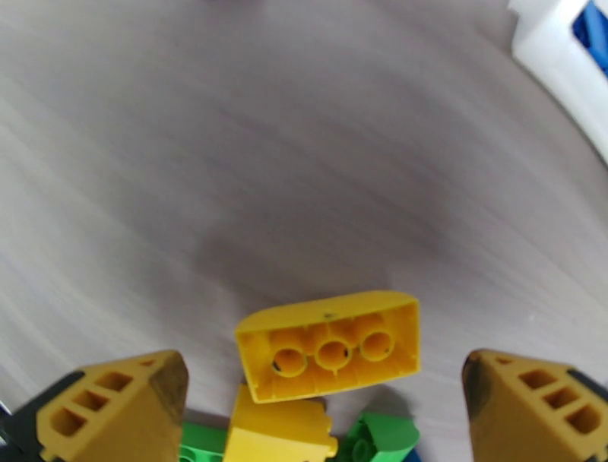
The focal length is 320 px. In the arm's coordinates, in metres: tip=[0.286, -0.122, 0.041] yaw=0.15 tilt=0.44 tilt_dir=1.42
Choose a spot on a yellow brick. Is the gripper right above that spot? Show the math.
Yellow brick: at (330, 352)
Going straight down, the gripper lands at: (319, 356)
Offset right in the image ≈ 0.004 m
Offset up in the image ≈ -0.001 m
Image right, in the arm's axes = (cos(yaw), sin(yaw)) = (cos(0.15), sin(0.15)) = (0.989, 0.149)
Image up, in the arm's axes = (-sin(yaw), cos(yaw)) = (-0.149, 0.989)
Move = offset right × image right + offset up × image up = 0.004 × (0.989, 0.149) + (-0.001) × (-0.149, 0.989) = (0.004, 0.000) m
Goal = tip + move = (0.286, -0.122) + (0.004, 0.000) = (0.290, -0.122) m
Length of the move = √(0.004² + 0.000²) = 0.004 m
Lined up (within 0.02 m)? 0.004 < 0.02, so yes
